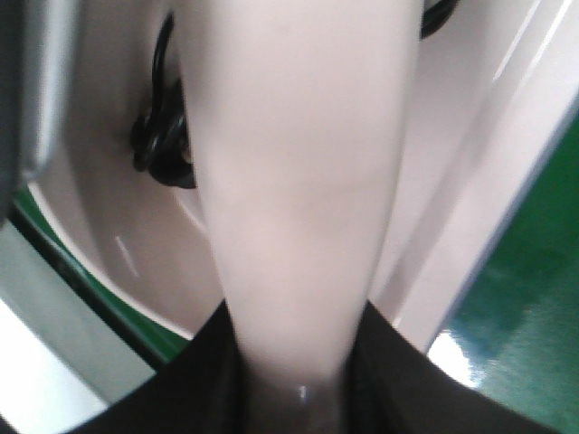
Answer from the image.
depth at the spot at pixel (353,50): 3 inches.
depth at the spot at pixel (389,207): 4 inches.
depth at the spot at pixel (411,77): 3 inches.
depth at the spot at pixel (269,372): 3 inches.
